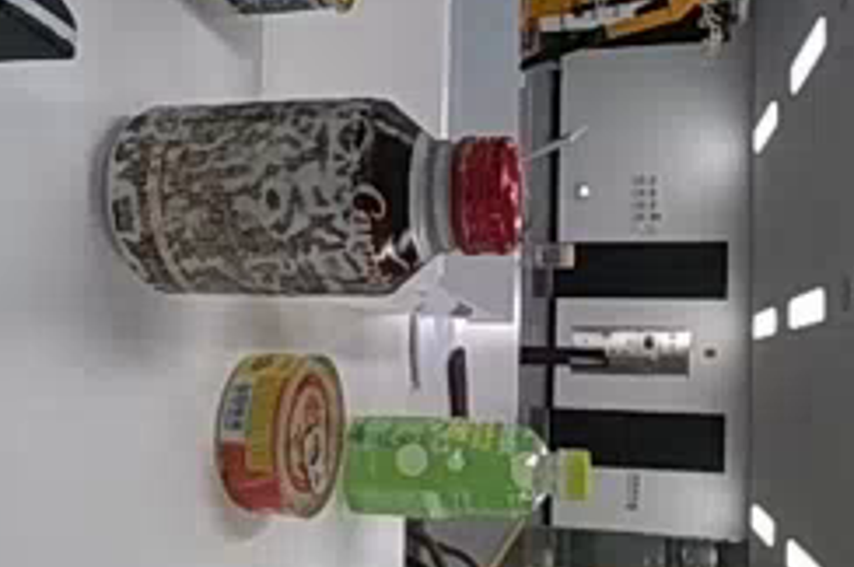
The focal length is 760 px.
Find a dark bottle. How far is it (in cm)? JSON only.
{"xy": [302, 197], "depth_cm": 38.0}
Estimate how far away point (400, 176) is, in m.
0.38
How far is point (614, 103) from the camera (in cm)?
1132.8
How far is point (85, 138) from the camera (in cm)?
40.3
